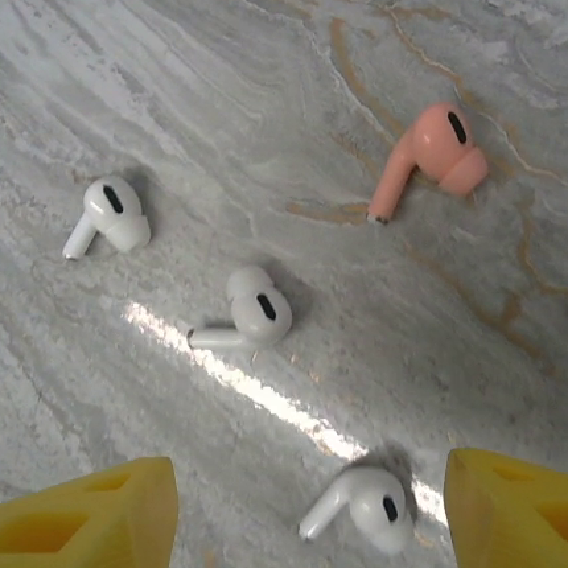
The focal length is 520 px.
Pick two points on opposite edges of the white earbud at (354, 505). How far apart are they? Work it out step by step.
True size ≈ 2.5 cm
Opposite edges: (318, 499), (409, 515)
Size in the image = √((409 - 318)² + (515 - 499)²) = 92 px
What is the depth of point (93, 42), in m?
0.159
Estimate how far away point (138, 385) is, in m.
0.163
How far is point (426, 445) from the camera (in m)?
0.136
